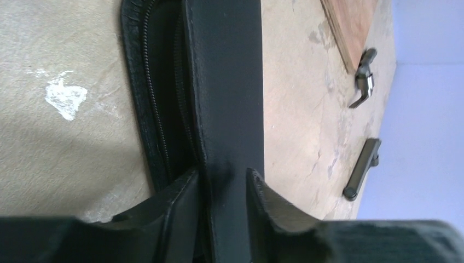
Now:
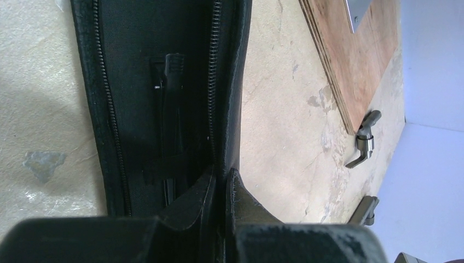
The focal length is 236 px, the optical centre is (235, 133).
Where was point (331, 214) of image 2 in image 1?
[340, 157]
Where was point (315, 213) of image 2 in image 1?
[327, 156]
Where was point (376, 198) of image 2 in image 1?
[378, 140]
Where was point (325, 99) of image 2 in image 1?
[325, 35]
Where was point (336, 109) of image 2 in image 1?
[335, 46]
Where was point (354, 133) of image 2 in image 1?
[354, 72]
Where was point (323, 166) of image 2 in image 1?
[329, 107]
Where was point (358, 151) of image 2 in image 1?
[359, 91]
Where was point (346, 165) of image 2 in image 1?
[349, 106]
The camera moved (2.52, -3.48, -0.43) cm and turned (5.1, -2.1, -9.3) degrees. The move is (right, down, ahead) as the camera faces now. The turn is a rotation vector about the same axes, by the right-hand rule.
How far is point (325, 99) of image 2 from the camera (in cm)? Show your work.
In image 1: (325, 35)
Lens distortion: small
With the camera's turn undone = (325, 35) rotated by (-5.1, 2.1, 9.3) degrees = (345, 73)
Shift in y = 73 - 99 = -26 px
Pixels from centre = 73 - 133 = -60 px
Depth = (focal length · move down - pixels from centre · move ahead) / shift = (236 · (-3.48) - (-60) · (-0.43)) / (-26) = (-821.28 - 25.8) / (-26) = -847.08 / (-26) = 32.6 cm
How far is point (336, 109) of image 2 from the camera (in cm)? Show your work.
In image 1: (335, 46)
Lens distortion: small
With the camera's turn undone = (335, 46) rotated by (-5.1, 2.1, 9.3) degrees = (354, 85)
Shift in y = 85 - 109 = -24 px
Pixels from centre = 85 - 133 = -48 px
Depth = (focal length · move down - pixels from centre · move ahead) / shift = (236 · (-3.48) - (-48) · (-0.43)) / (-24) = (-821.28 - 20.64) / (-24) = -841.92 / (-24) = 35.1 cm
